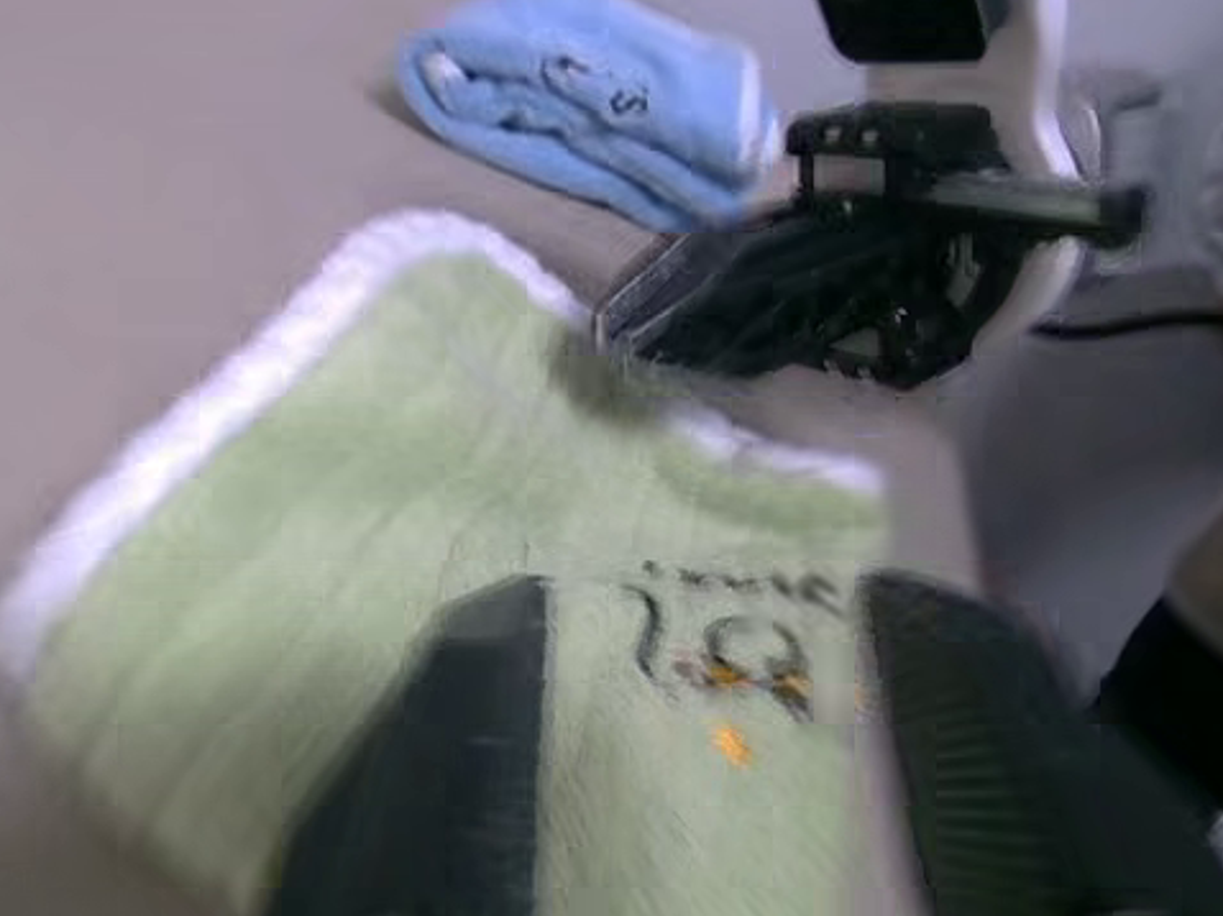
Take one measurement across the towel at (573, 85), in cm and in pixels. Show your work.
Real size ≈ 14.6 cm
Edges: (438, 28), (768, 168)
Size in pixels = √((768 − 438)² + (168 − 28)²) = 358 px
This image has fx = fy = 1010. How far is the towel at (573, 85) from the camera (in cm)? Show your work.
Depth = focal length × real size ÷ size in pixels = 1010 × 14.6 ÷ 358 = 41.2 cm
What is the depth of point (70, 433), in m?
0.20
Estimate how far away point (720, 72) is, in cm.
44.8
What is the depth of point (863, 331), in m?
0.23
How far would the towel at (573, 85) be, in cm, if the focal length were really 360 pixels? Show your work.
Depth = focal length × real size ÷ size in pixels = 360 × 14.6 ÷ 358 = 14.7 cm
